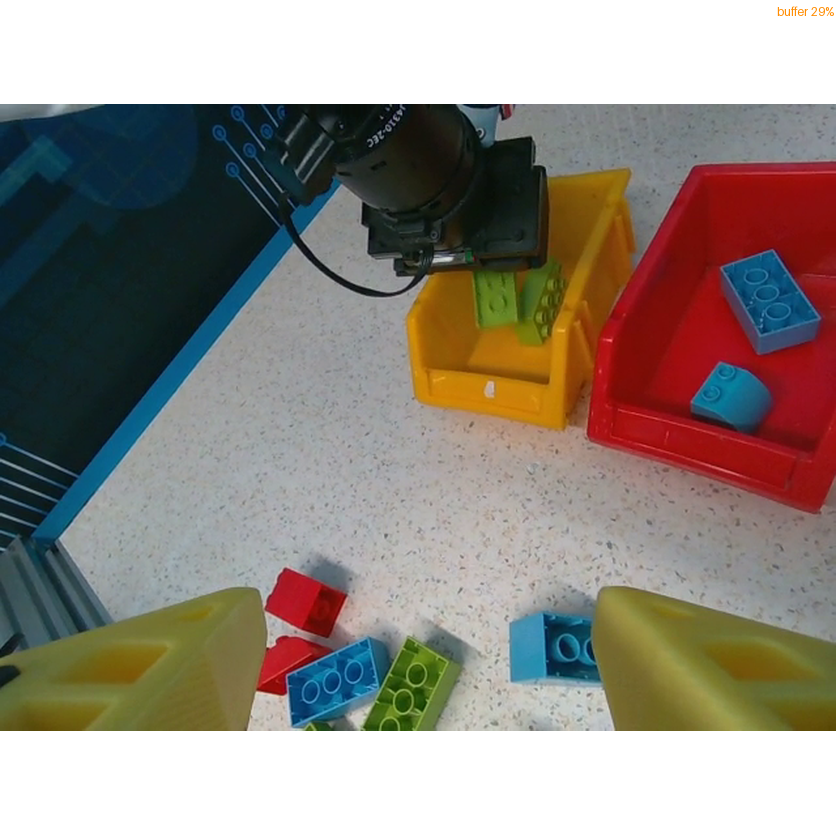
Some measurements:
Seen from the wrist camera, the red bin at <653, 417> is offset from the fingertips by 12.6 cm to the right.
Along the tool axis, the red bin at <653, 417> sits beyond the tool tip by 18.5 cm.
